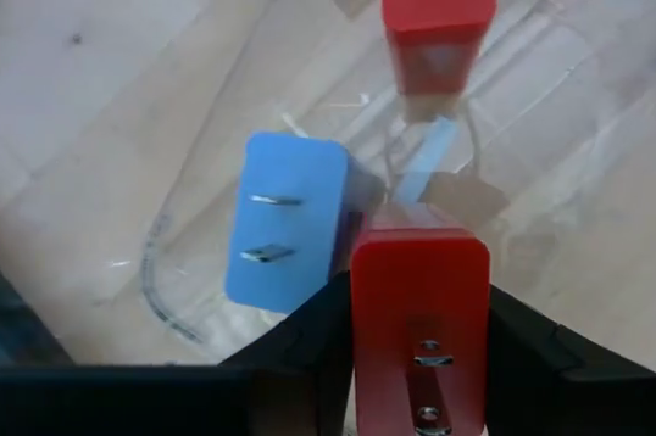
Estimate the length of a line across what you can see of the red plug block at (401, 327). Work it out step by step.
Actual size ≈ 2.7 cm
Edges: (352, 327), (487, 327)
Size in pixels = 487 - 352 = 135 px
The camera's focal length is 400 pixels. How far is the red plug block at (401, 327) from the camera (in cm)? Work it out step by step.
Depth = focal length * actual size / size in pixels = 400 * 2.7 / 135 = 8.0 cm
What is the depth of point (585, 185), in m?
0.147
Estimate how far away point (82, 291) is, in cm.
17.2
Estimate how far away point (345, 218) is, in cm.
10.3
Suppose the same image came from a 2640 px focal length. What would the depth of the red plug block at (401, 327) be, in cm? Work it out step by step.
Depth = focal length * actual size / size in pixels = 2640 * 2.7 / 135 = 52.8 cm
